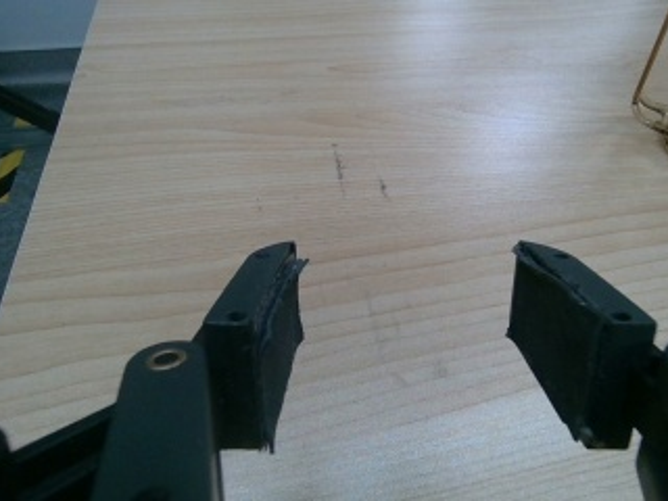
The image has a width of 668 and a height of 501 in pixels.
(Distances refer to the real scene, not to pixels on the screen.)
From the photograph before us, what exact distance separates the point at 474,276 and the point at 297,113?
146 millimetres

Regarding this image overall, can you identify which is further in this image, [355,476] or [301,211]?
[301,211]

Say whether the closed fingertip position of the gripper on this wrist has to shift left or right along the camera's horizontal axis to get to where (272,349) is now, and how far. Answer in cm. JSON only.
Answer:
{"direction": "left", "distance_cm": 2.7}

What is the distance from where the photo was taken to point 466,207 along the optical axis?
0.749 ft

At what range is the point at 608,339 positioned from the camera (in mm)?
70

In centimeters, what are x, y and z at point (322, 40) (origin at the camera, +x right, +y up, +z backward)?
(-0.8, 15.2, -32.8)

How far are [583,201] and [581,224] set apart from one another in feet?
0.059

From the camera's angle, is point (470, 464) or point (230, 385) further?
point (470, 464)

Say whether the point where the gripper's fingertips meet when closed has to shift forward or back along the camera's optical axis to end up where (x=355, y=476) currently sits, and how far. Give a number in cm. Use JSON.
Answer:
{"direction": "forward", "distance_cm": 3.8}

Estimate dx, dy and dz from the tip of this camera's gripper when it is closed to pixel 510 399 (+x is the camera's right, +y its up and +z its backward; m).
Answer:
(0.050, -0.049, -0.053)

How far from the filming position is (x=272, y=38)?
1.079 ft

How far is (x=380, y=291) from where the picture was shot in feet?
0.644

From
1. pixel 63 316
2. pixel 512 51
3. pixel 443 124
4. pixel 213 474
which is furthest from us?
pixel 512 51

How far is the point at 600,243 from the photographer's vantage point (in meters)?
0.214

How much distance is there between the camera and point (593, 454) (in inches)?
6.06

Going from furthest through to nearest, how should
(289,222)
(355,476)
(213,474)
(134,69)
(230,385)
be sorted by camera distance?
(134,69) > (289,222) > (355,476) > (230,385) > (213,474)

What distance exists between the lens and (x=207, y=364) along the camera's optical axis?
7.4 cm

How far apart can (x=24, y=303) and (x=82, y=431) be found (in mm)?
154

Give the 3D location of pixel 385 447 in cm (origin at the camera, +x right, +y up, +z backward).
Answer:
(1.8, -6.8, -15.6)

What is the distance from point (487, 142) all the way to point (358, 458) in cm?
19.0

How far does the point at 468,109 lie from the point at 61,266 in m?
0.238

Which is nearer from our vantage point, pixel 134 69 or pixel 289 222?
pixel 289 222

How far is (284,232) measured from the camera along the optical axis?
0.216 metres

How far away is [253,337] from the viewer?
73 millimetres

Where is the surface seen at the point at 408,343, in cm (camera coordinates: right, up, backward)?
(3.0, -3.7, -18.1)

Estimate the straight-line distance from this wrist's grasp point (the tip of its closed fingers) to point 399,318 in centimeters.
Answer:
7.9

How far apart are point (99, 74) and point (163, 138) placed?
8.3 centimetres
